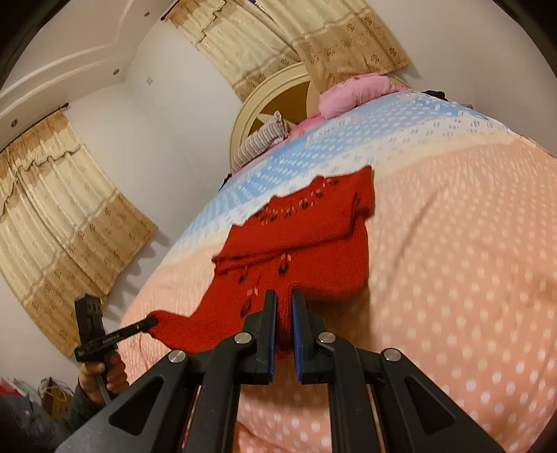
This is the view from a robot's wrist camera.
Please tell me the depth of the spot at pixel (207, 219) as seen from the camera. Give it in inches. ~42.2 in
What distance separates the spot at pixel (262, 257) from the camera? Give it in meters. ~0.397 m
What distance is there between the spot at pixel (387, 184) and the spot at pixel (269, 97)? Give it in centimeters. ~166.1 cm
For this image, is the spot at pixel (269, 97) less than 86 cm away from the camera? no
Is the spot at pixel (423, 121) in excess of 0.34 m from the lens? yes
